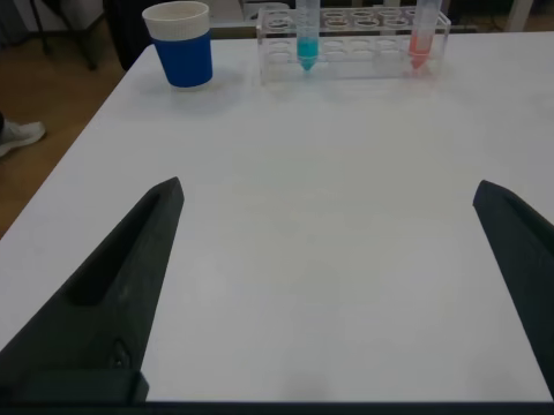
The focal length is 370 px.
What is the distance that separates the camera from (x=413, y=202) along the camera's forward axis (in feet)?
1.05

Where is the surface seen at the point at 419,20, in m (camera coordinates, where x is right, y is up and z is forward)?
(0.175, 0.230, 0.443)

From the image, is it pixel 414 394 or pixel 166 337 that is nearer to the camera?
pixel 414 394

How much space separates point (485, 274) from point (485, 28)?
119.68 inches

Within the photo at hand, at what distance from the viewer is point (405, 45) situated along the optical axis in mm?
557

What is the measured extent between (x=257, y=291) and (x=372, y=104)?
0.29m

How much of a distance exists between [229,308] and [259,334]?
29 millimetres

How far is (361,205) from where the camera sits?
32.0 cm

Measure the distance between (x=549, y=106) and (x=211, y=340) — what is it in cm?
45.8

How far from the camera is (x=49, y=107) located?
203.3 centimetres

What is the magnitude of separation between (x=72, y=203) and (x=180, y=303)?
16.1 cm

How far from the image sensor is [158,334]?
0.25m

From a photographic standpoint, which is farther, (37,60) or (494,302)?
(37,60)

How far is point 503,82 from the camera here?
47.2 cm

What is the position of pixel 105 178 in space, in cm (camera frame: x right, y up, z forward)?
(-16.5, 2.9, 37.0)

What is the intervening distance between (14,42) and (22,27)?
148 mm

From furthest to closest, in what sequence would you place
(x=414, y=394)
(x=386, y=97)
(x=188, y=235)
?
(x=386, y=97) → (x=188, y=235) → (x=414, y=394)

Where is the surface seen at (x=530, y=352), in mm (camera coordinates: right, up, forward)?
(157, -90, 220)

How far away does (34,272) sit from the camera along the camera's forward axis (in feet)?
0.95

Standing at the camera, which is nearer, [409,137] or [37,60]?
[409,137]

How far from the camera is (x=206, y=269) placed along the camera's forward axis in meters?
0.28

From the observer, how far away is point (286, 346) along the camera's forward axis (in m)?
0.23

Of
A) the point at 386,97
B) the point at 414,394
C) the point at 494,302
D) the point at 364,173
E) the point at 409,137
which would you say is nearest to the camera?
the point at 414,394
